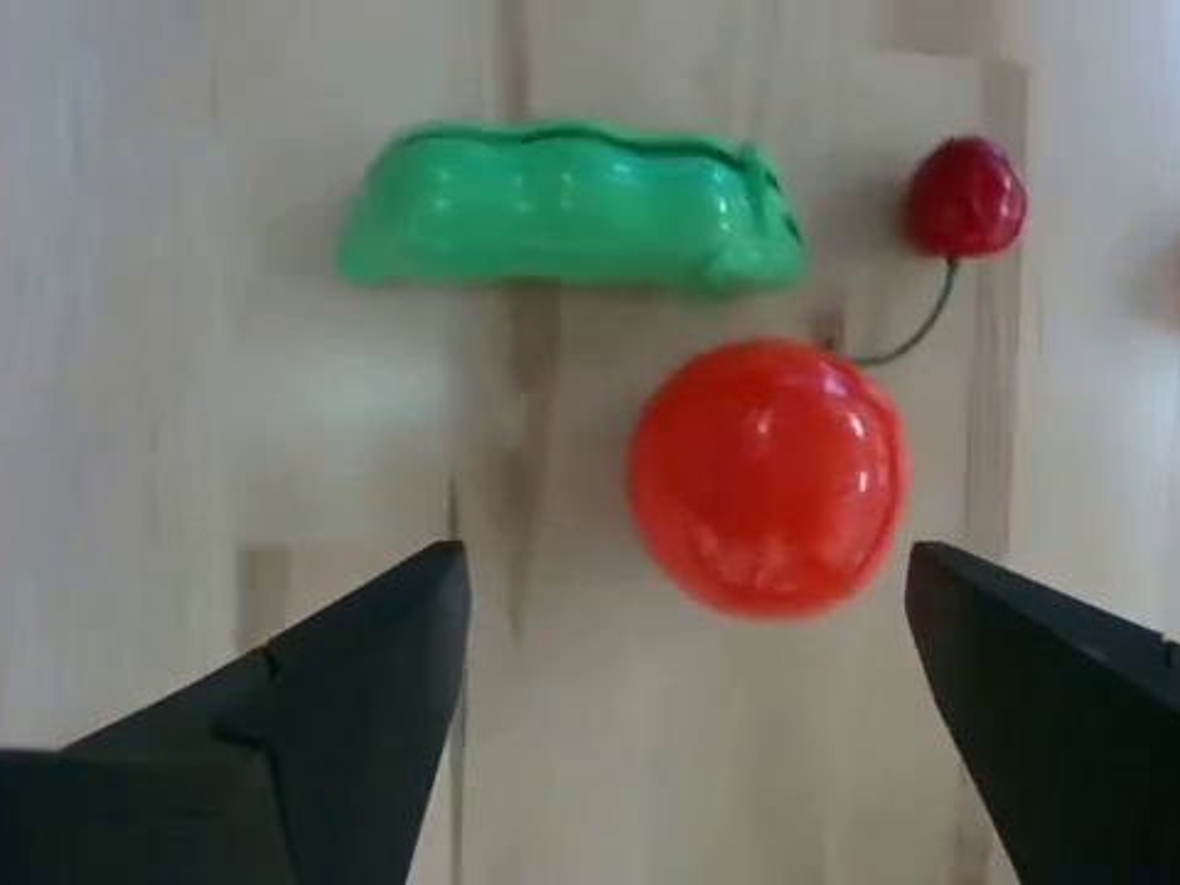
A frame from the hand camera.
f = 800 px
Which way should the shiny red ball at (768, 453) slide to get closer to the centre of the photo, right or left?
1: left 2: right
1: left
In a frame centered on the pea pod with image x pointing right, is the x coordinate of the shiny red ball negative or positive?
1: positive 2: negative
1: positive
Treating the image as a 2D array with row 0 at the bottom, is the shiny red ball in a higher-numbered row than the pea pod?
1: no 2: yes
1: no
